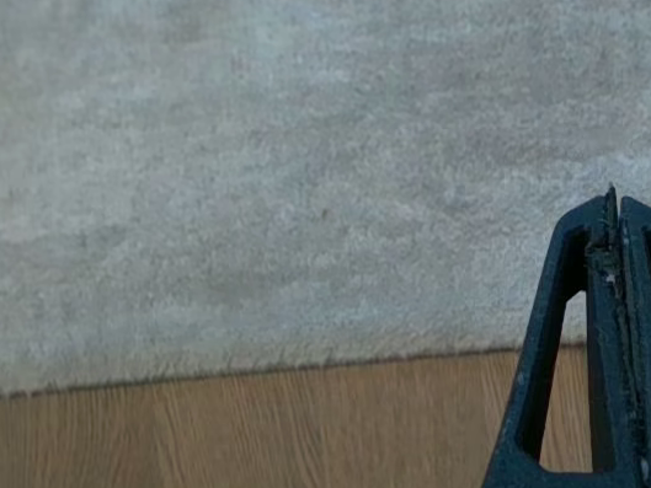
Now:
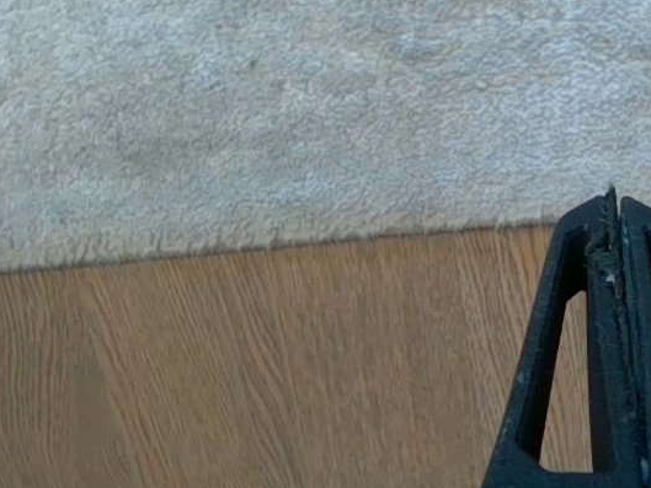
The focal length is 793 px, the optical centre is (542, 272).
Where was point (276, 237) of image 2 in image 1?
[329, 356]
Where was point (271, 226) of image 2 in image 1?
[326, 346]
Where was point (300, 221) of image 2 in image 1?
[352, 342]
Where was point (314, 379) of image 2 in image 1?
[350, 486]
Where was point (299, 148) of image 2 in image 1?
[356, 280]
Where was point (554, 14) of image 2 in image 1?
[565, 175]
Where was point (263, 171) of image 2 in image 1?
[325, 299]
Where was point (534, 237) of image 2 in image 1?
hidden
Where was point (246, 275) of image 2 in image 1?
[300, 390]
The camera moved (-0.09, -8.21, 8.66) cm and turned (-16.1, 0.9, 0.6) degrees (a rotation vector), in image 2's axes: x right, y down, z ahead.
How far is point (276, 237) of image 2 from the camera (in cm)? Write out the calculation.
Same point in image 1: (329, 356)
Lens distortion: small
Without the rotation = (329, 356) rotated by (16.1, -0.9, -0.6) degrees = (313, 134)
Disparity in y = 134 - 237 = -103 px
Pixels from centre = 134 - 272 = -138 px
Depth = (focal length × move down - pixels from centre × move ahead) / disparity = (793 × (-8.21) - (-138) × 8.66) / (-103) = (-6510.53 - (-1195.08)) / (-103) = -5315.45 / (-103) = 51.6 cm
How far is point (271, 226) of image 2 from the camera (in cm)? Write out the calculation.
Same point in image 1: (326, 346)
Lens distortion: small
Without the rotation = (326, 346) rotated by (16.1, -0.9, -0.6) degrees = (309, 123)
Disparity in y = 123 - 226 = -103 px
Pixels from centre = 123 - 272 = -149 px
Depth = (focal length × move down - pixels from centre × move ahead) / disparity = (793 × (-8.21) - (-149) × 8.66) / (-103) = (-6510.53 - (-1290.34)) / (-103) = -5220.19 / (-103) = 50.7 cm
